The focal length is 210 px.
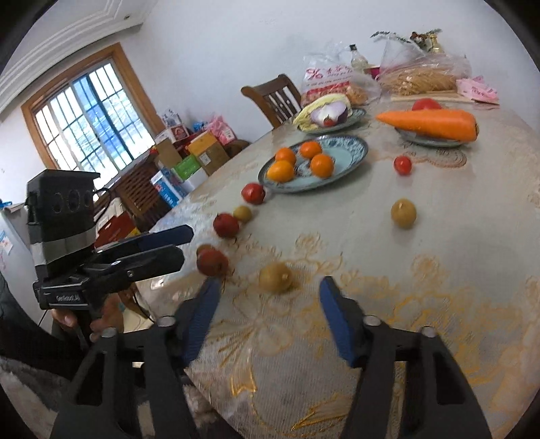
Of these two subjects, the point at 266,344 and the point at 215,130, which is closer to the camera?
the point at 266,344

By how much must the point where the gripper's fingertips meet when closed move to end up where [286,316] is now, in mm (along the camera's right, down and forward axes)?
(11, 33, 21)

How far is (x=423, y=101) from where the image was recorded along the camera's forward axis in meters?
0.230

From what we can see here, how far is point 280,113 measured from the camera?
92.1cm

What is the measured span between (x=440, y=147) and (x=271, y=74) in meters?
1.388

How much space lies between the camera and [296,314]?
148 mm

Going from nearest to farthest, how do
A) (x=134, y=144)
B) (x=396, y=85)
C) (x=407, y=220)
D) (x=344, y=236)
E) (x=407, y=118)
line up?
(x=407, y=220) < (x=344, y=236) < (x=407, y=118) < (x=396, y=85) < (x=134, y=144)

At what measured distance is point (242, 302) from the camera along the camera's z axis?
7.00 inches

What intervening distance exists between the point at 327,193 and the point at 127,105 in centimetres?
258.0

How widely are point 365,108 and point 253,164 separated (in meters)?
0.362

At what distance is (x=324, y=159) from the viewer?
250 millimetres

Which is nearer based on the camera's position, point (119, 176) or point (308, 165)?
point (308, 165)

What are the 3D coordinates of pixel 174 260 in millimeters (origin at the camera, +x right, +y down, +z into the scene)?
(-64, 23, 128)

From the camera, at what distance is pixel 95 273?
4.08 inches

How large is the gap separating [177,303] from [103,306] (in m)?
0.121

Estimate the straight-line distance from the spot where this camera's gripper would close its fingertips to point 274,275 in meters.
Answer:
0.027

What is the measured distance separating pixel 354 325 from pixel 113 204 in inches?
65.81

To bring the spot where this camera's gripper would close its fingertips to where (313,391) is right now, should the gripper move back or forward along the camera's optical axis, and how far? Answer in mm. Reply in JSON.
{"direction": "back", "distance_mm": 31}

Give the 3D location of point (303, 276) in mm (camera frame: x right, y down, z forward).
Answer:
(28, 42, 173)

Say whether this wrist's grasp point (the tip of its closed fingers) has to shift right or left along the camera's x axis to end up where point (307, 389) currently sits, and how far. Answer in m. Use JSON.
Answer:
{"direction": "right", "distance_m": 0.022}

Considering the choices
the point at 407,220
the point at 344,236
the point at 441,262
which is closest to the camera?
the point at 441,262

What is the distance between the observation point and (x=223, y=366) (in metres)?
0.133

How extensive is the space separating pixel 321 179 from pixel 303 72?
1243 millimetres

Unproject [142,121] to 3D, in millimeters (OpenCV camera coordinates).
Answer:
(-1433, -1181, 1771)

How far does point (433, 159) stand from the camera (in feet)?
0.670

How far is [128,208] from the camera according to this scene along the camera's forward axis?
1623mm

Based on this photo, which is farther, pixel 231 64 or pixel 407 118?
pixel 231 64
